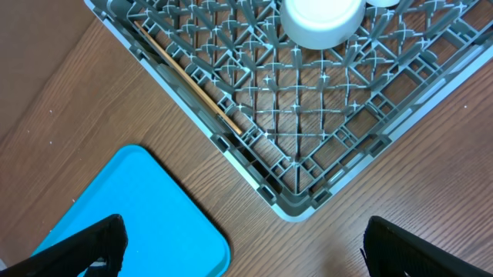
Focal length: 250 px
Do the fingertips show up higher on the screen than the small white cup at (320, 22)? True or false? False.
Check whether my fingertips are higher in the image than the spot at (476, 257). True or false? True.
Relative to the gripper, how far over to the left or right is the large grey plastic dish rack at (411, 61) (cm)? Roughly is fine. right 24
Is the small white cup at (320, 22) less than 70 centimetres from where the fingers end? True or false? True.
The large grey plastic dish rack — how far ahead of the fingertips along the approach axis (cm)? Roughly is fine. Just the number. 30
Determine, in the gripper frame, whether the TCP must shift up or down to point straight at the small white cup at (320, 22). up
